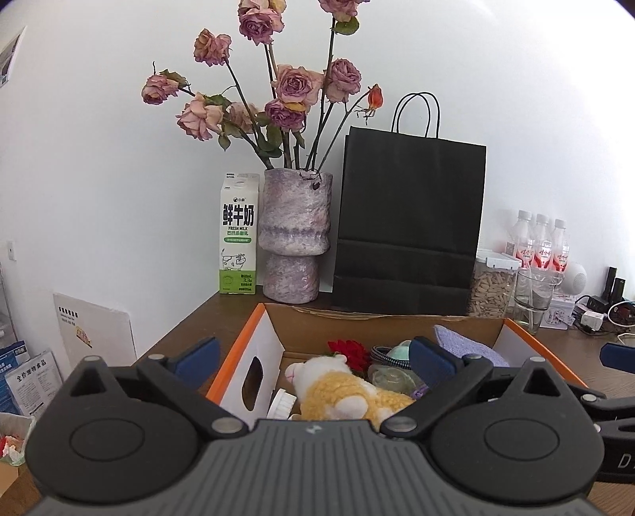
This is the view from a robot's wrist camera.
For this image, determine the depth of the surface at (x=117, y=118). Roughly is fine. From the lens, the surface at (x=117, y=118) is about 61 cm away.
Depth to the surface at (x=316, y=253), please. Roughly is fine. The distance between the lens and the surface at (x=316, y=253) is 53 cm.
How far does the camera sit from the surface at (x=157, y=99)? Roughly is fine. The estimated depth of the surface at (x=157, y=99) from the camera is 42 cm.
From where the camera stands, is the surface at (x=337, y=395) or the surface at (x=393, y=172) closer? Of the surface at (x=337, y=395) and the surface at (x=393, y=172), the lower depth value goes to the surface at (x=337, y=395).
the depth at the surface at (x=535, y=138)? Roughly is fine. The distance between the lens and the surface at (x=535, y=138) is 52 cm.
